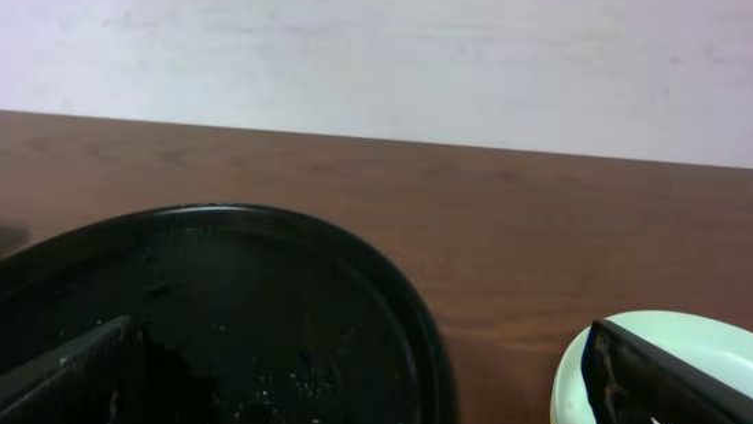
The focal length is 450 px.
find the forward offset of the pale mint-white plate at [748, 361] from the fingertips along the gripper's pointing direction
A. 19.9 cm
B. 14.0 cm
B. 14.0 cm

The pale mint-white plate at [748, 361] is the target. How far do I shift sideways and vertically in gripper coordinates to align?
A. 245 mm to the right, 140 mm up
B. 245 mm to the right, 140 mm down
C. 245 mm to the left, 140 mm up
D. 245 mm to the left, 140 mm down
B. 245 mm to the right, 140 mm down

